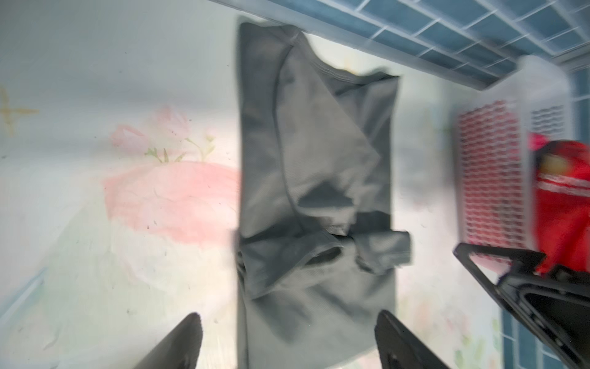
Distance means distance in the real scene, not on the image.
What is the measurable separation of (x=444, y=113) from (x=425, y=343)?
1.358 feet

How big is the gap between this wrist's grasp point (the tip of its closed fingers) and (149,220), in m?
0.154

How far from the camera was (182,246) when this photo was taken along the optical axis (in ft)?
0.641

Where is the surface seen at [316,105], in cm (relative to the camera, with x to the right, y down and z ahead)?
(3.7, -11.3, 26.3)

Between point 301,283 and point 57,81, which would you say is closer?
point 57,81

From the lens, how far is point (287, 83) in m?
0.243

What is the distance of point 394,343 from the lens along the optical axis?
7.3 centimetres

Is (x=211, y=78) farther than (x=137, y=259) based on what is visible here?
Yes

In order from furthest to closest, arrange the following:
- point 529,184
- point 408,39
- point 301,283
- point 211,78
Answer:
point 408,39, point 529,184, point 301,283, point 211,78

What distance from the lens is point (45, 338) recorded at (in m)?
0.153

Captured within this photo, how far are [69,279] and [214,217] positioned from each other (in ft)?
0.374

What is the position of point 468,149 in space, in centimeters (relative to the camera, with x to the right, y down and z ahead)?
(34.0, -8.9, 38.7)

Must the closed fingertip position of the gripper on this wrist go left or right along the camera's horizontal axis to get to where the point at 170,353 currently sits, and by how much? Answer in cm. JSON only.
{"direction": "left", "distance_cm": 3.9}

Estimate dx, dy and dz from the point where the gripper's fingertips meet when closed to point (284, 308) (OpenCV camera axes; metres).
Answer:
(-0.003, 0.066, 0.145)

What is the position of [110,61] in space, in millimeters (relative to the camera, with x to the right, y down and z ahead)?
(-145, -107, 170)

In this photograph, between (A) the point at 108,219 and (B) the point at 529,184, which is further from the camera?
(B) the point at 529,184

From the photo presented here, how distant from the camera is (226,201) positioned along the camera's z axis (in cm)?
21.4

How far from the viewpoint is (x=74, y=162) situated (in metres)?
0.160

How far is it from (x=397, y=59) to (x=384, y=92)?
0.073 metres

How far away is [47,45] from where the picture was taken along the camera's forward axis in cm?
15.3

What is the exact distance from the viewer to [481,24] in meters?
0.332

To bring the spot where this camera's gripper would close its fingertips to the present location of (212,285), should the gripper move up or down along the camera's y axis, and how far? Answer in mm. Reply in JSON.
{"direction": "down", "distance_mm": 29}

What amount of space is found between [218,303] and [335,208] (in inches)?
6.69

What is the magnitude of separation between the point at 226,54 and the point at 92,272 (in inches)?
8.71

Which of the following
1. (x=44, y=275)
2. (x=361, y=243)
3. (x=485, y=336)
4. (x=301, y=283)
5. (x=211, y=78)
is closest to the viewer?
(x=44, y=275)

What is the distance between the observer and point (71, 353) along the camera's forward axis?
0.159 metres

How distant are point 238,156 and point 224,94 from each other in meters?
0.060
